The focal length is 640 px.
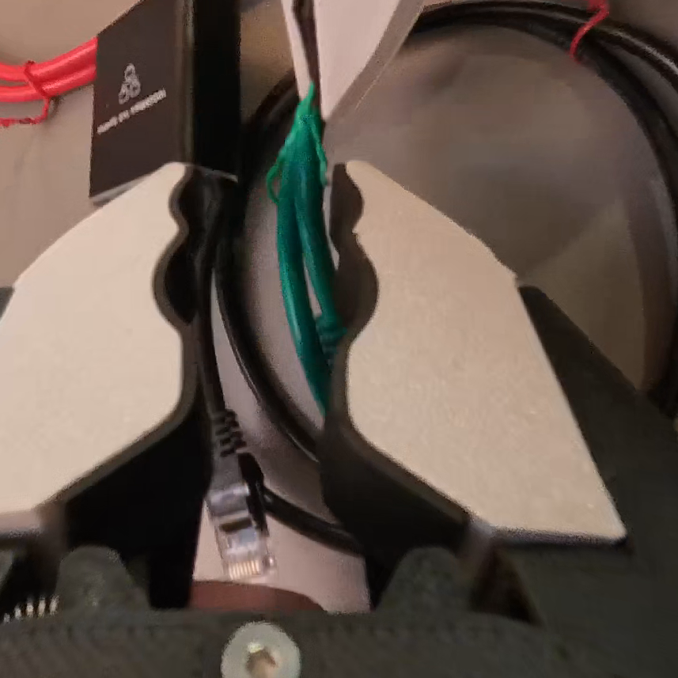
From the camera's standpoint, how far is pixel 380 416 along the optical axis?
0.077m

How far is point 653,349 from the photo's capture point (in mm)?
164

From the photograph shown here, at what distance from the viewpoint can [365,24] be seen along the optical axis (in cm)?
10.5

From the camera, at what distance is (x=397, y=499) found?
0.236ft
